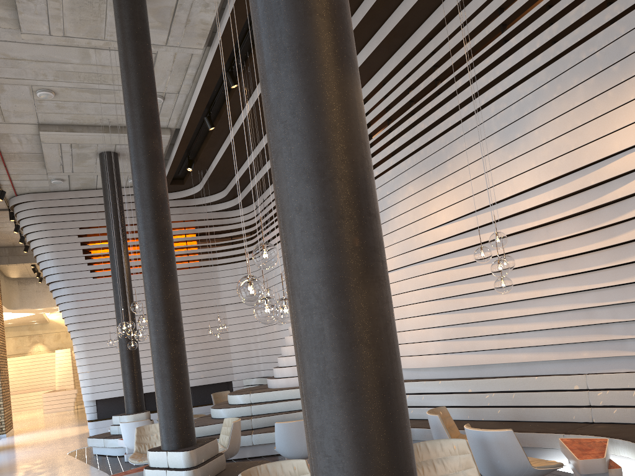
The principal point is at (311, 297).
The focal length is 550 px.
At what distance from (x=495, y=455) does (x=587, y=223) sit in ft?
7.87

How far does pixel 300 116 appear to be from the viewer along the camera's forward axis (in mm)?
1876

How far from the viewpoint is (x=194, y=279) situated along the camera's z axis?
558 inches

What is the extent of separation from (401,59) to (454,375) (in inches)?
170

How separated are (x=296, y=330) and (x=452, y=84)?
5715 mm

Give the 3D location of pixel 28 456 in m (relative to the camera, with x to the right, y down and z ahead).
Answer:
(-6.07, 3.42, 11.73)

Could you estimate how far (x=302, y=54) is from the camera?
6.18 feet

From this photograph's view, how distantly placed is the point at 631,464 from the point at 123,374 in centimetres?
877

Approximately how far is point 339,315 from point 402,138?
6.16m

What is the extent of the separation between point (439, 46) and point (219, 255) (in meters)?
8.77

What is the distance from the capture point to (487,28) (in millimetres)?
5904

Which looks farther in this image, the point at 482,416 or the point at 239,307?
the point at 239,307

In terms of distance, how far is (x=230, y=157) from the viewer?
11.7 m

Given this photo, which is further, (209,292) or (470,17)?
(209,292)

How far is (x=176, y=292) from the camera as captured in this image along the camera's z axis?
19.8 feet

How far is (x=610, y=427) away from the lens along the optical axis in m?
5.60

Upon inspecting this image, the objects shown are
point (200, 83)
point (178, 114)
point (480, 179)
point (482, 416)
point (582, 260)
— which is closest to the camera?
point (582, 260)

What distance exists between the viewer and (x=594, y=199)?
4961 millimetres

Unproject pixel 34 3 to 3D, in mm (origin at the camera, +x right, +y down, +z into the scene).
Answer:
(-3251, -3452, 6423)

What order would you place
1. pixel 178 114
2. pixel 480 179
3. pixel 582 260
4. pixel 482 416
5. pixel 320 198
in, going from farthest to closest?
pixel 178 114 > pixel 482 416 > pixel 480 179 > pixel 582 260 > pixel 320 198

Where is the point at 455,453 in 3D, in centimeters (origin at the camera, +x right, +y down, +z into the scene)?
(111, 121, 422)

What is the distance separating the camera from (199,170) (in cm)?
1283

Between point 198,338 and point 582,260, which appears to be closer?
point 582,260
